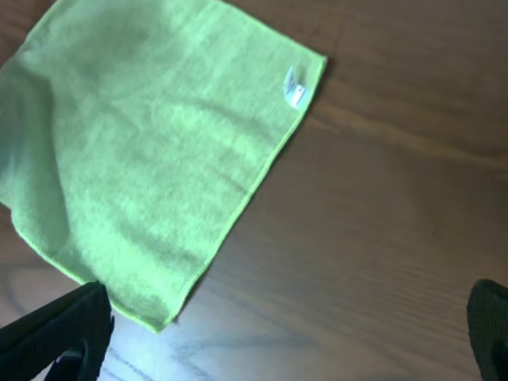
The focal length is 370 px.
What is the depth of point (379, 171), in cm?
32.9
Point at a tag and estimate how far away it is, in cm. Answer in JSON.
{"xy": [293, 89], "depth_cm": 35.3}
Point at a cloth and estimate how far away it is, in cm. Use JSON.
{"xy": [139, 121], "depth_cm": 36.1}
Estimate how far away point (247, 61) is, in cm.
36.3
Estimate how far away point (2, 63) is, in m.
0.392
